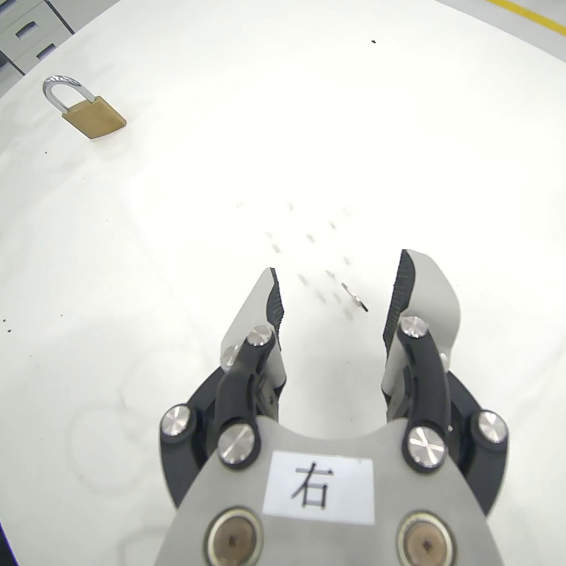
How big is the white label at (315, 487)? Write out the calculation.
Physical size ≈ 2.1 cm
Edge pixels: (267, 483), (374, 492)
Size in the image = √((374 - 267)² + (492 - 483)²) = 107 px
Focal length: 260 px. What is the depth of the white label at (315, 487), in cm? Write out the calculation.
Distance = focal length · physical size / size in the image = 260 · 2.1 / 107 = 5.1 cm
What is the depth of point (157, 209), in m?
0.201
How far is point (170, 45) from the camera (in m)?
0.275
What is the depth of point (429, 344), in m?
0.077
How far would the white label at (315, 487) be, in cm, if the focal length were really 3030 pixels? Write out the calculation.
Distance = focal length · physical size / size in the image = 3030 · 2.1 / 107 = 59.5 cm
